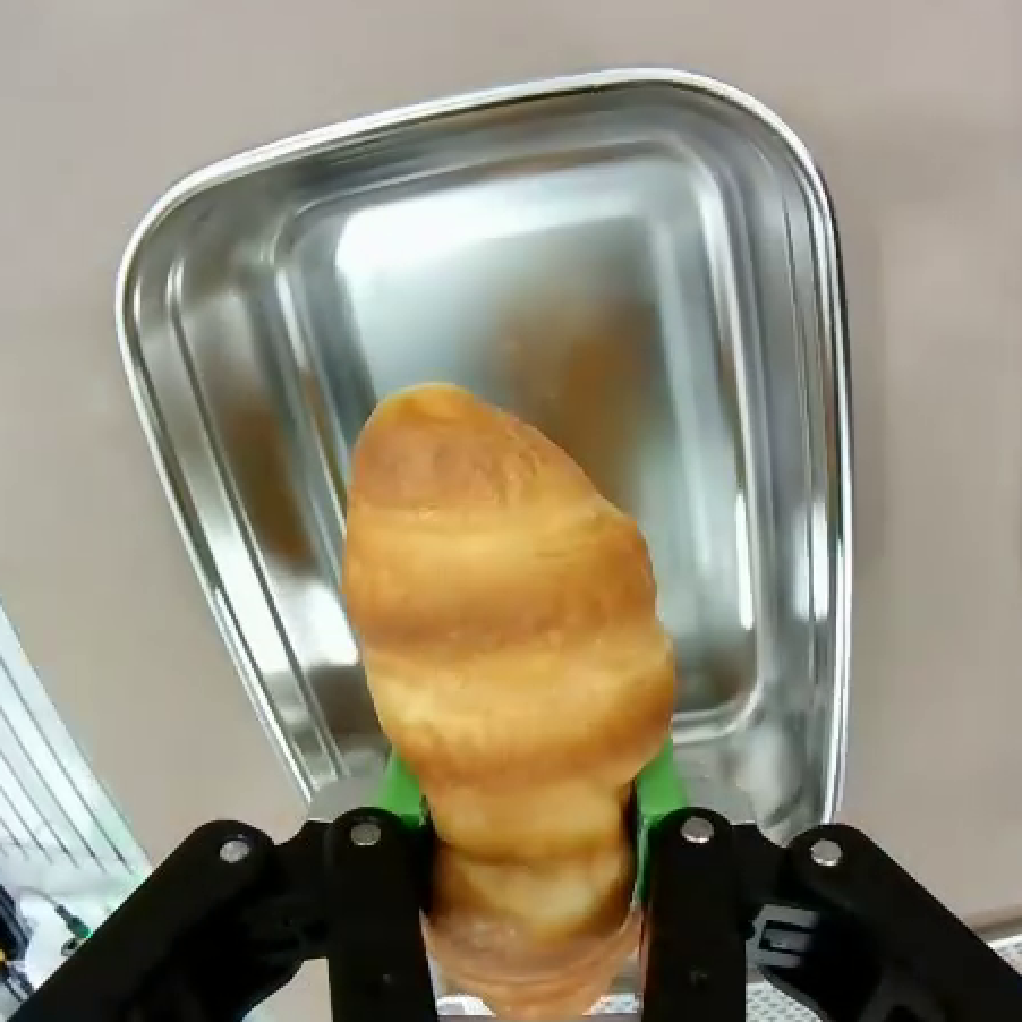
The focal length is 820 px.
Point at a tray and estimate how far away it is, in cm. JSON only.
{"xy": [601, 248], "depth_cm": 17.3}
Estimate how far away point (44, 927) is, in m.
0.529
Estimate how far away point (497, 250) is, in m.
0.175
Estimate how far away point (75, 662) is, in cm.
25.1
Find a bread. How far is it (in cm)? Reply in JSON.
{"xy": [495, 576], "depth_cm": 10.2}
